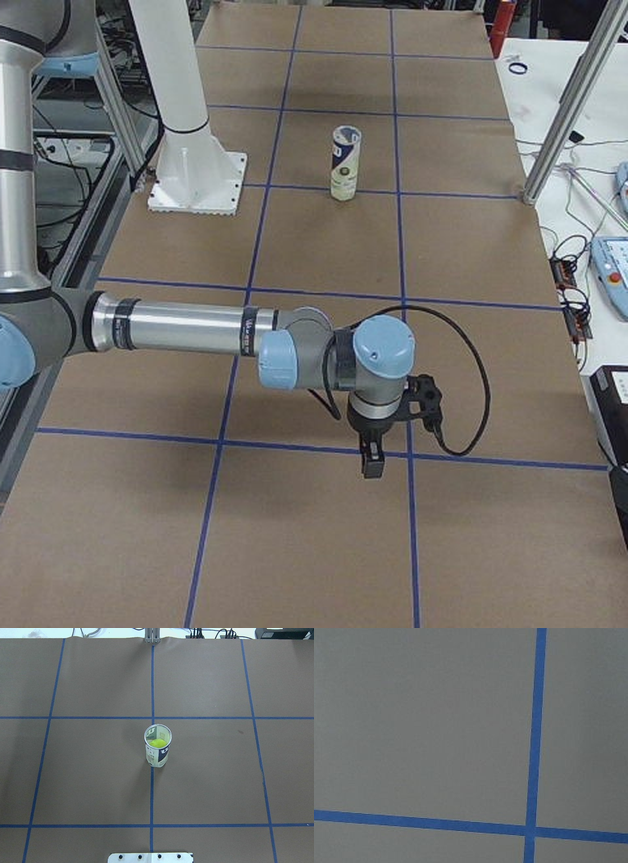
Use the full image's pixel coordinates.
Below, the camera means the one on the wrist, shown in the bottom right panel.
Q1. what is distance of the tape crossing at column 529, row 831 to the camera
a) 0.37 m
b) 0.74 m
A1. a) 0.37 m

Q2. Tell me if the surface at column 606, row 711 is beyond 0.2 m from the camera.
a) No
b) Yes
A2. b) Yes

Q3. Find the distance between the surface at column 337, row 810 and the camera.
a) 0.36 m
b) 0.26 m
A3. a) 0.36 m

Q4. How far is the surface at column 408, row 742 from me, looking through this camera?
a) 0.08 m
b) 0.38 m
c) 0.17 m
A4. b) 0.38 m

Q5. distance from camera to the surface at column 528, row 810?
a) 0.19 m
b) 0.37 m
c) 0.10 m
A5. b) 0.37 m

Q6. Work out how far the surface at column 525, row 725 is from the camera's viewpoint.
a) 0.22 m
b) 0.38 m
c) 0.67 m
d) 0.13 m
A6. b) 0.38 m

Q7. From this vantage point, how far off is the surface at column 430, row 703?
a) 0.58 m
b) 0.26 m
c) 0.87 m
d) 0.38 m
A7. d) 0.38 m

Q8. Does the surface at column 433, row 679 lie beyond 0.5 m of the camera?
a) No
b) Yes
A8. a) No

